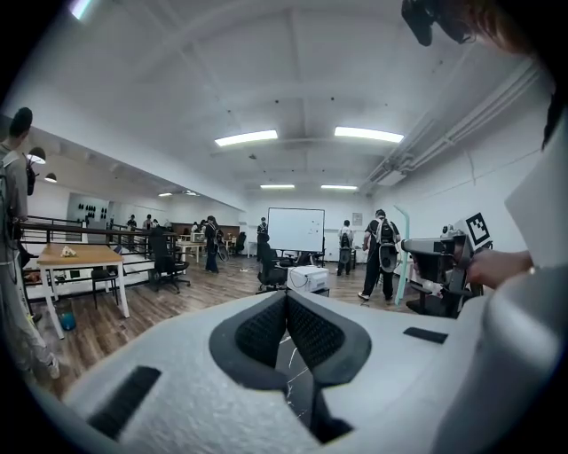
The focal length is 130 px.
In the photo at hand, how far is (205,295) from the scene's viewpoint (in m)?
2.024

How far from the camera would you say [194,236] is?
11.691 feet

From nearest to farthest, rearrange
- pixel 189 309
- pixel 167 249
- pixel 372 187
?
pixel 189 309 → pixel 167 249 → pixel 372 187

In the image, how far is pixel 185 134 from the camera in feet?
8.503

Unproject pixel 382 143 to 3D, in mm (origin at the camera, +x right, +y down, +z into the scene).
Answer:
(2456, -2063, 2577)

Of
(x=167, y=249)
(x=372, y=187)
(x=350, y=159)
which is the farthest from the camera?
(x=372, y=187)

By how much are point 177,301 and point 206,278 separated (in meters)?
1.195

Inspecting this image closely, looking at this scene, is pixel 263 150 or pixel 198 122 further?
pixel 263 150

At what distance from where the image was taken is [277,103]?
213.8 centimetres

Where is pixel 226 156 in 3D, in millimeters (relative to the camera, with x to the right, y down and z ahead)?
(-1869, -2251, 3868)

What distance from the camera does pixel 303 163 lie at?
409.3 cm

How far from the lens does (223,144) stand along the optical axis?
228.5 centimetres

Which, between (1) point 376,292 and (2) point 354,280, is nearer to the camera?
(1) point 376,292

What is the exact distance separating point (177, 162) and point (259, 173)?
9.529 feet

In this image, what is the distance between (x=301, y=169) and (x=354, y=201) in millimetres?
2705

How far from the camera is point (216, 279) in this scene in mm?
2852

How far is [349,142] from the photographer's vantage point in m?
2.875

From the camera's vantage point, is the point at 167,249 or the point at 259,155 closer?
the point at 167,249

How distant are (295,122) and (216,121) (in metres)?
1.850

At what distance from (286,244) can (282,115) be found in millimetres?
2853

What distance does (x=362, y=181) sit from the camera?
4.655m

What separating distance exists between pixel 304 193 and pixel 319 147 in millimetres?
2296

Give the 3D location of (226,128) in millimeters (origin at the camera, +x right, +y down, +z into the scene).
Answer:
(-1426, -2423, 2733)
